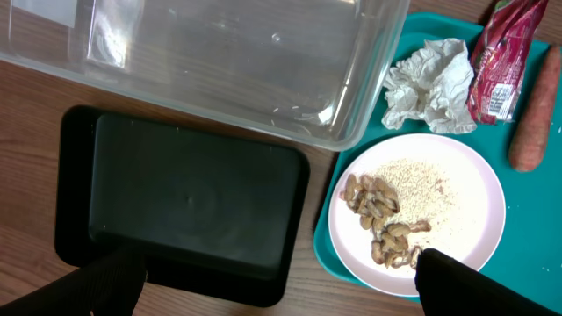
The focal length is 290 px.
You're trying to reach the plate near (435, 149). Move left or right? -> Right.
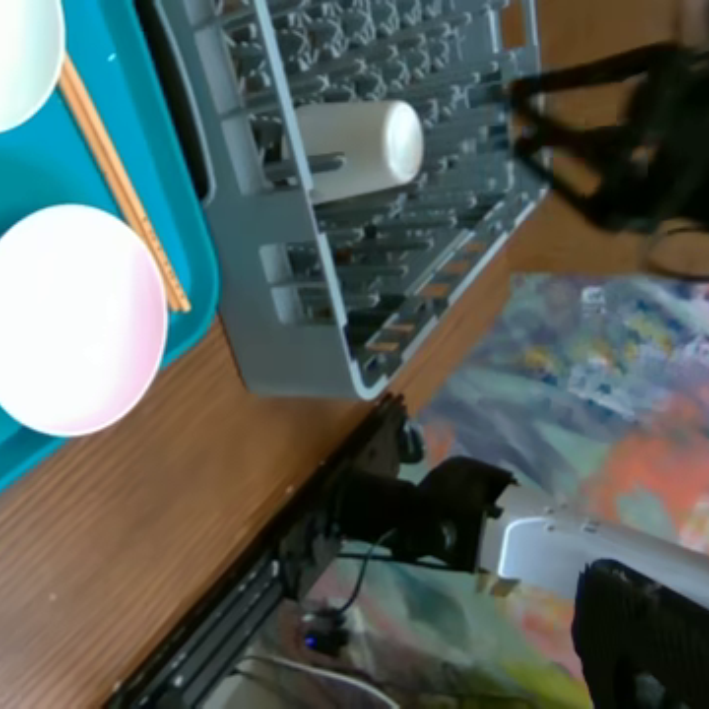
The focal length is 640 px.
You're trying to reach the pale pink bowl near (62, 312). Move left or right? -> Left.
